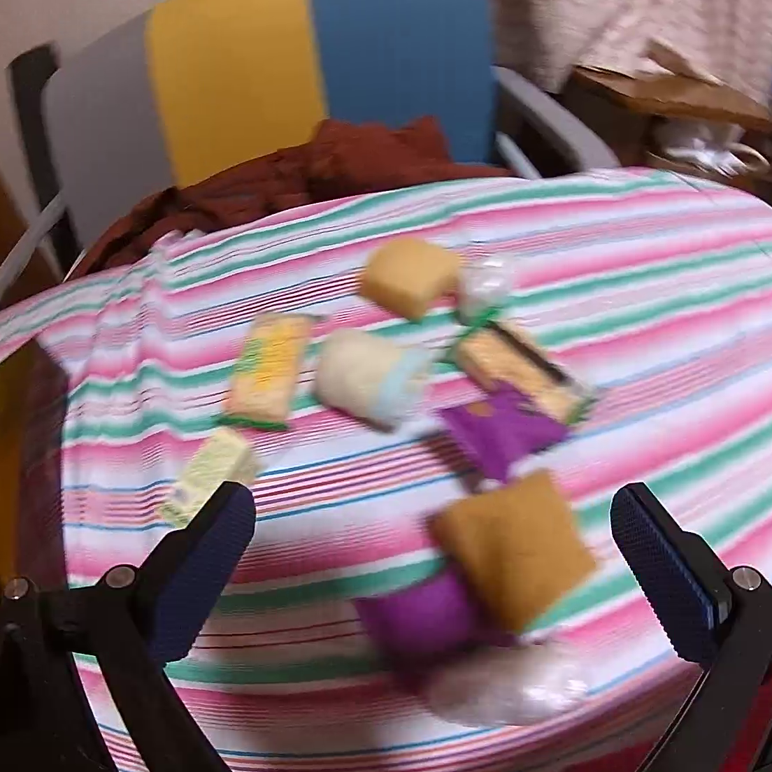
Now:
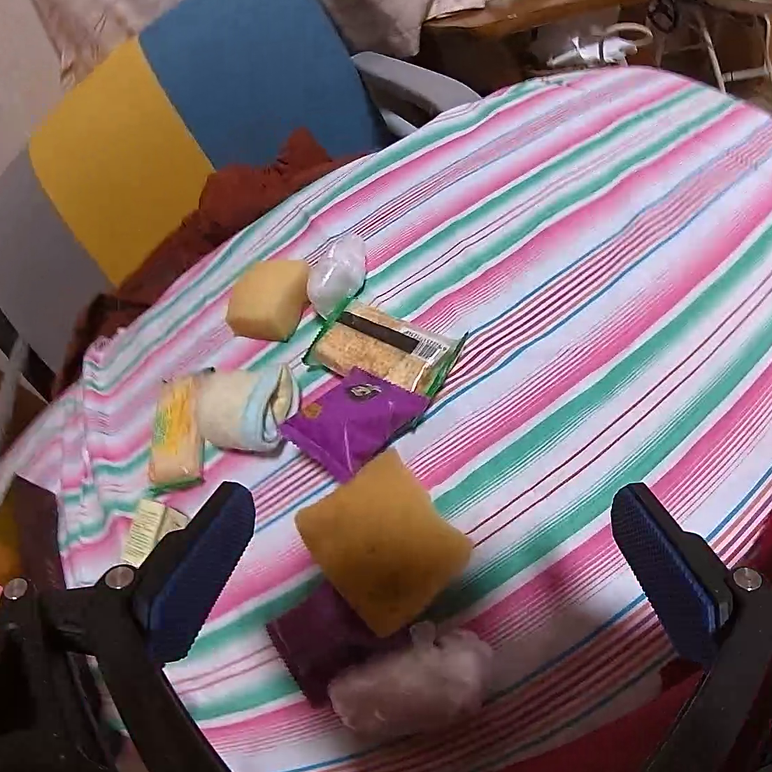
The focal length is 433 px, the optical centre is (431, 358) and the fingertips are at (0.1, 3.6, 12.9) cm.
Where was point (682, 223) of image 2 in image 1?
out of view
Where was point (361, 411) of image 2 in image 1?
[522, 425]
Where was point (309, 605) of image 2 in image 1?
[416, 590]
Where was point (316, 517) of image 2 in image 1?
[475, 509]
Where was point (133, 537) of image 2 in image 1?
[197, 464]
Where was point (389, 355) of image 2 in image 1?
[537, 380]
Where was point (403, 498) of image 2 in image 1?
[555, 514]
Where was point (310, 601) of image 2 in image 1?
[419, 586]
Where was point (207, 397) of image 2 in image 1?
[346, 349]
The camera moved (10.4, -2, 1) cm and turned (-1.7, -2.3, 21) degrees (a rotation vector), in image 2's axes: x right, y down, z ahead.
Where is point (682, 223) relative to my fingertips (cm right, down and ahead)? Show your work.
Match in image 1: out of view, so can't triangulate
Depth by eye ~ 26.3 cm
Right of the camera ~ 18.1 cm
Down from the camera ~ -9.8 cm
From the fingertips = (right, down, depth) - fingertips = (18.1, -9.8, 26.3) - (0.1, 3.6, 12.9) = (18.0, -13.4, 13.4) cm
Between the fingers? no
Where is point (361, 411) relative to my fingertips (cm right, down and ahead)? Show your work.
Match in image 1: (522, 425)
Lens distortion: small
Without the rotation = (522, 425) rotated by (1.7, 2.3, -21) degrees = (555, 372)
Parallax in x = 555 - 361 = 194 px
Pixels from centre = 555 - 431 = 124 px
Depth = (focal length * move right - pixels from centre * move ahead) / parallax = (433 * 10.4 - 124 * 1) / 194 = (4503.2 - 124) / 194 = 4379.2 / 194 = 22.6 cm
Right of the camera = (x - centre x) * depth / focal length = (361 - 431) * 22.6 / 433 = -3.7 cm
Down from the camera = (y - centre y) * depth / focal length = (411 - 358) * 22.6 / 433 = 2.8 cm
From the fingertips = (right, down, depth) - fingertips = (-3.7, 2.8, 22.6) - (0.1, 3.6, 12.9) = (-3.8, -0.8, 9.7) cm
Between the fingers? no
